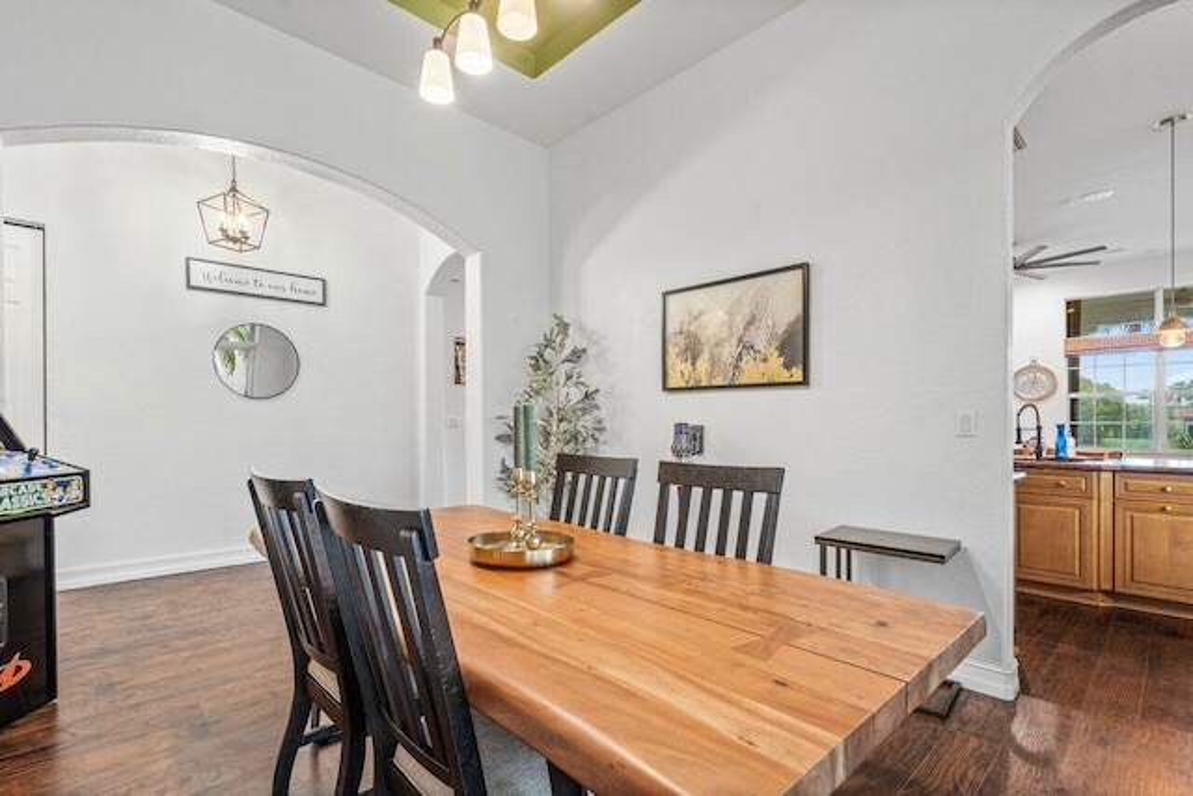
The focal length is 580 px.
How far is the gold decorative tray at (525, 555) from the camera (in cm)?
159.9
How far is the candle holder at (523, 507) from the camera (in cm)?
169.2
